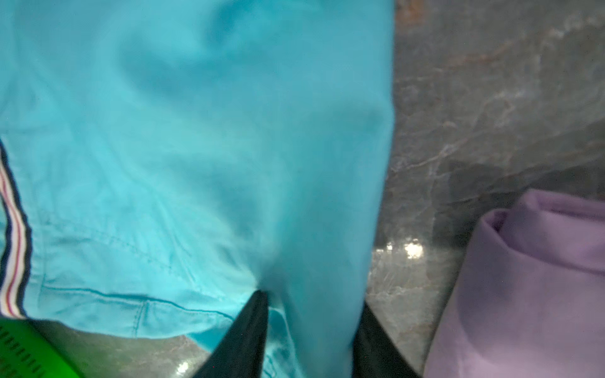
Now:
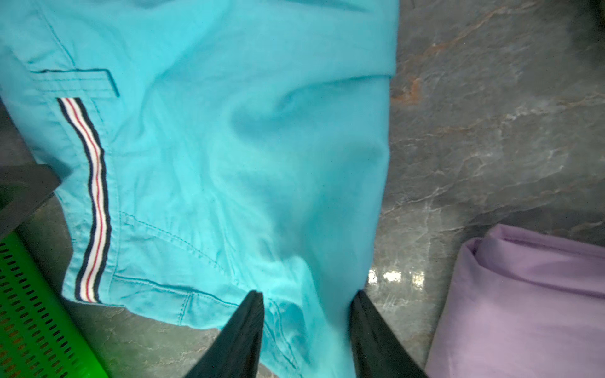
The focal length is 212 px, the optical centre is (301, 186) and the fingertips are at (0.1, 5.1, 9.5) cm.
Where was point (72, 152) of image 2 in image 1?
out of view
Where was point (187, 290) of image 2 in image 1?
[140, 299]
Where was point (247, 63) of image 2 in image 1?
out of view
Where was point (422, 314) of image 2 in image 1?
[422, 303]
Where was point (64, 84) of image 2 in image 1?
out of view
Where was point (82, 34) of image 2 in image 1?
out of view
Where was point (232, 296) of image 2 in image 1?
[196, 303]
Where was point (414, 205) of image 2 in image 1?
[414, 171]
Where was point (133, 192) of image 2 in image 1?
[47, 183]
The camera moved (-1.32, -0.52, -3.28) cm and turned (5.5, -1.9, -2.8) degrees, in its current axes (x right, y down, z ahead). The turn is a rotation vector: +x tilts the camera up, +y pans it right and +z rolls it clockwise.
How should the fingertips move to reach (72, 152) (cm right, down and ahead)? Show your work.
Same point in image 1: out of view, so can't triangulate
Estimated depth ≈ 16.7 cm
Right of the camera ≈ -18.0 cm
Down from the camera ≈ -2.5 cm
Offset = (right, down, depth) - fingertips = (-18.0, -2.5, 16.7) - (0.1, 5.1, 9.5) = (-18.1, -7.6, 7.2) cm
Between the fingers? no
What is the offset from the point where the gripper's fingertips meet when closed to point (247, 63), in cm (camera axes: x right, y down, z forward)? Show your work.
Same point in image 1: out of view, so can't triangulate
Estimated depth ≈ 11.3 cm
Right of the camera ≈ -2.8 cm
Down from the camera ≈ -6.1 cm
Offset = (right, down, depth) - fingertips = (-2.8, -6.1, 11.3) - (0.1, 5.1, 9.5) = (-2.9, -11.2, 1.8) cm
Between the fingers? no
